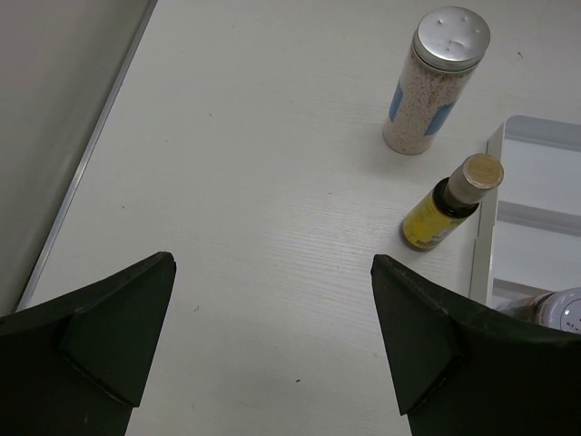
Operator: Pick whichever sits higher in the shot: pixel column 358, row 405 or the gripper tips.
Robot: the gripper tips
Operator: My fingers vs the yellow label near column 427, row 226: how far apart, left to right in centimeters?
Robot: right by 13.3
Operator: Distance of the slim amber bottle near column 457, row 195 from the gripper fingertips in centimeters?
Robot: 17.4
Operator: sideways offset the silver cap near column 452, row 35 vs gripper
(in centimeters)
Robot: right by 13.9
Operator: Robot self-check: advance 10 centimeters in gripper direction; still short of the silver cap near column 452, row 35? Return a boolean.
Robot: true
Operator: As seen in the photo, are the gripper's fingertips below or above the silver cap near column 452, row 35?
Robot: below
